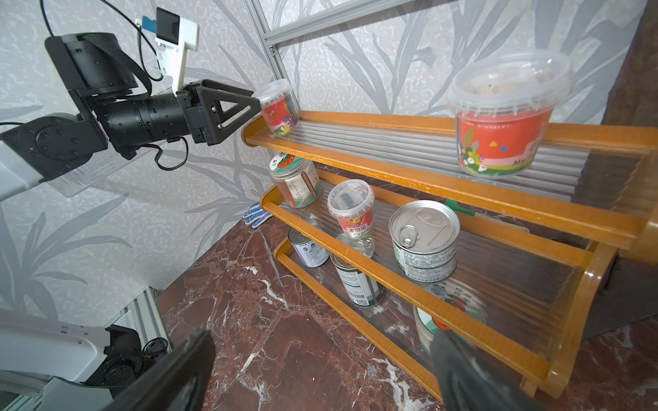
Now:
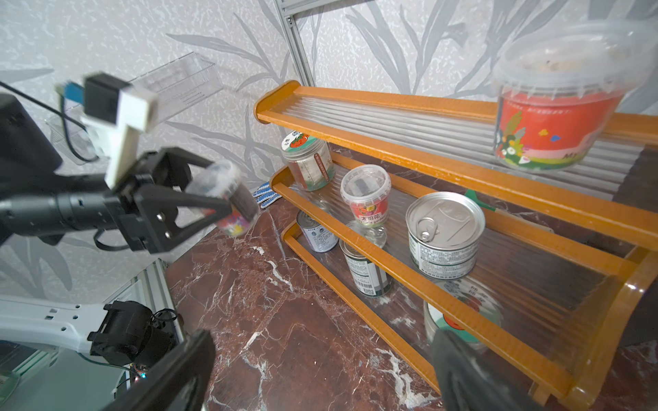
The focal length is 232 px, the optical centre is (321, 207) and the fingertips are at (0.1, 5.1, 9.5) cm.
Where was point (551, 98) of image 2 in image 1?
[493, 116]
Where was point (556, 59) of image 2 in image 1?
[496, 82]
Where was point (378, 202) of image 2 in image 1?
[363, 214]
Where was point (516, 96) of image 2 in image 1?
[467, 115]
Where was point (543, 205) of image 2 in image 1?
[499, 206]
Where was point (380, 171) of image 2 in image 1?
[363, 185]
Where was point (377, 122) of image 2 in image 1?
[357, 140]
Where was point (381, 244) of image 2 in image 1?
[370, 254]
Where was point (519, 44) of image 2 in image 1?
[467, 71]
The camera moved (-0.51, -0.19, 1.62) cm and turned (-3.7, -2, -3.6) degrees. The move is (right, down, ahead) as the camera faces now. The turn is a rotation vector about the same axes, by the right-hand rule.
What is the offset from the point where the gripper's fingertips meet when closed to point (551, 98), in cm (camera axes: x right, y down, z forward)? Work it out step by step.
In image 1: (493, 116)
Lens distortion: small
Corrected for the turn = (493, 116) rotated by (3.7, 2, 3.6) degrees = (517, 107)
Parallax in x = 517 − 551 = -34 px
Pixels from centre = 517 − 321 = 196 px
Depth = (focal length × move right − pixels from centre × move ahead) / parallax = (232 × (-0.51) − 196 × 1.62) / (-34) = (-118.32 − 317.52) / (-34) = -435.84 / (-34) = 12.8 cm
Right of the camera ≈ 12.8 cm
Down from the camera ≈ -5.7 cm
Offset = (right, down, depth) − fingertips = (12.8, -5.7, 12.8) − (0.1, 5.1, 9.5) = (12.7, -10.8, 3.3) cm
Would the fingertips close on that exact spot? no
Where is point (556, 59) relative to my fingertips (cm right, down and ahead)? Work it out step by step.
In image 1: (496, 82)
Lens distortion: small
Corrected for the turn = (496, 82) rotated by (3.7, 2, 3.6) degrees = (525, 70)
Parallax in x = 525 − 556 = -31 px
Pixels from centre = 525 − 321 = 204 px
Depth = (focal length × move right − pixels from centre × move ahead) / parallax = (232 × (-0.51) − 204 × 1.62) / (-31) = (-118.32 − 330.48) / (-31) = -448.8 / (-31) = 14.5 cm
Right of the camera ≈ 14.8 cm
Down from the camera ≈ -8.7 cm
Offset = (right, down, depth) − fingertips = (14.8, -8.7, 14.5) − (0.1, 5.1, 9.5) = (14.7, -13.8, 5.0) cm
Would the fingertips close on that exact spot? no
